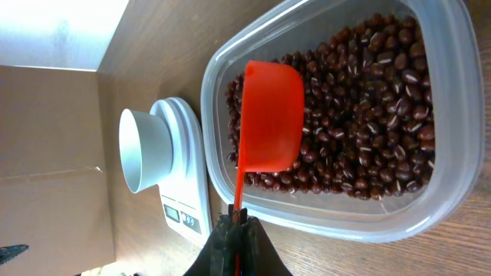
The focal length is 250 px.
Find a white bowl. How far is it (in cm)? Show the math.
Pixel: (146, 142)
Endpoints: (142, 112), (149, 186)
Size in pixels = √((149 − 142)² + (186 − 112)²) = 74 px
Physical size ≈ 9.9 cm
Depth = focal length × physical size / size in pixels = 250 × 9.9 / 74 = 33.4 cm
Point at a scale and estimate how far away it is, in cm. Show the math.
Pixel: (182, 188)
Endpoints: (173, 97), (188, 239)
Size in pixels = √((188 − 173)² + (239 − 97)²) = 143 px
Physical size ≈ 21.8 cm
Depth = focal length × physical size / size in pixels = 250 × 21.8 / 143 = 38.1 cm
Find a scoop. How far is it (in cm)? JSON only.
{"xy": [271, 118], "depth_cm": 10.5}
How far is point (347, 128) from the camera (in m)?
0.140
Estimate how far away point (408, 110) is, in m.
0.114
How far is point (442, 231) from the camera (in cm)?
14.2
